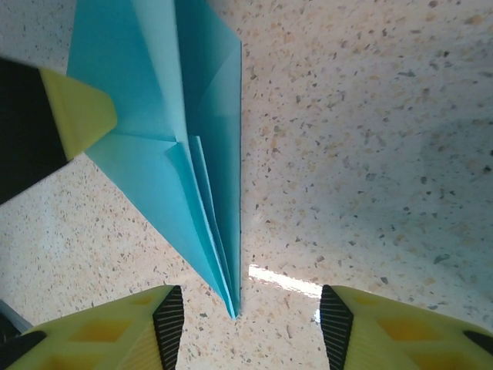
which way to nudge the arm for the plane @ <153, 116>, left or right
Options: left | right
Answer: left
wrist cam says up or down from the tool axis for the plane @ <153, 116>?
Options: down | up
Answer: up
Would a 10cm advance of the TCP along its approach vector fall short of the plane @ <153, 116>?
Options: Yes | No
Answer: No
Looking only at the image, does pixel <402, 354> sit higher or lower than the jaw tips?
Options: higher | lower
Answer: lower
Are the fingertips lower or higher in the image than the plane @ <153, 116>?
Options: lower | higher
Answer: lower
